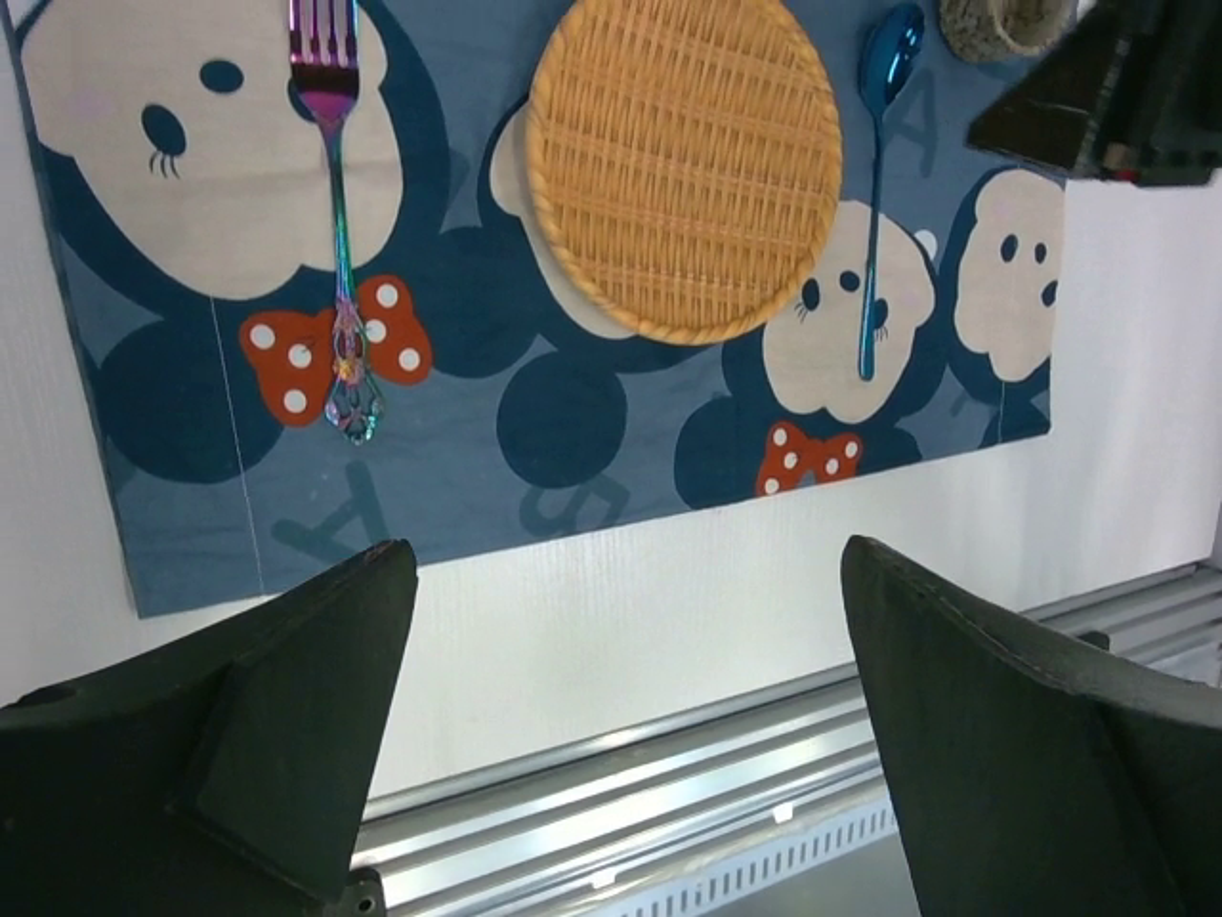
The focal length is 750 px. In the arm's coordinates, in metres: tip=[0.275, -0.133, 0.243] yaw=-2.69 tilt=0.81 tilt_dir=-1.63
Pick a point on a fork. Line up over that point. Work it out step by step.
Fork: at (325, 62)
Spot straight below the gripper: (409, 421)
Offset right in the picture ≈ -0.027 m
Offset up in the picture ≈ 0.153 m
Picture right, in the arm's axes = (cos(yaw), sin(yaw)) = (cos(-2.69), sin(-2.69)) = (-0.900, -0.436)
Picture up, in the arm's axes = (-sin(yaw), cos(yaw)) = (0.436, -0.900)
Move = offset right × picture right + offset up × picture up = -0.027 × (-0.900, -0.436) + 0.153 × (0.436, -0.900) = (0.091, -0.126) m
New position = tip + move = (0.275, -0.133) + (0.091, -0.126) = (0.366, -0.259) m
Length of the move = √(0.091² + (-0.126)²) = 0.155 m
Lined up before moving (within 0.02 m)? 0.155 ≥ 0.02, so no
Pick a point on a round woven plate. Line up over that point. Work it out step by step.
Round woven plate: at (684, 119)
Spot straight below the gripper: (409, 421)
Offset right in the picture ≈ 0.140 m
Offset up in the picture ≈ 0.145 m
Picture right, in the arm's axes = (cos(yaw), sin(yaw)) = (cos(-2.69), sin(-2.69)) = (-0.900, -0.436)
Picture up, in the arm's axes = (-sin(yaw), cos(yaw)) = (0.436, -0.900)
Move = offset right × picture right + offset up × picture up = 0.140 × (-0.900, -0.436) + 0.145 × (0.436, -0.900) = (-0.063, -0.192) m
New position = tip + move = (0.275, -0.133) + (-0.063, -0.192) = (0.212, -0.325) m
Length of the move = √((-0.063)² + (-0.192)²) = 0.202 m
Lined up before moving (within 0.02 m)? 0.202 ≥ 0.02, so no
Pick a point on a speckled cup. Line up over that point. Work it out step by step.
Speckled cup: at (986, 29)
Spot straight below the gripper: (409, 421)
Offset right in the picture ≈ 0.322 m
Offset up in the picture ≈ 0.205 m
Picture right, in the arm's axes = (cos(yaw), sin(yaw)) = (cos(-2.69), sin(-2.69)) = (-0.900, -0.436)
Picture up, in the arm's axes = (-sin(yaw), cos(yaw)) = (0.436, -0.900)
Move = offset right × picture right + offset up × picture up = 0.322 × (-0.900, -0.436) + 0.205 × (0.436, -0.900) = (-0.200, -0.325) m
New position = tip + move = (0.275, -0.133) + (-0.200, -0.325) = (0.075, -0.458) m
Length of the move = √((-0.200)² + (-0.325)²) = 0.382 m
Lined up before moving (within 0.02 m)? 0.382 ≥ 0.02, so no
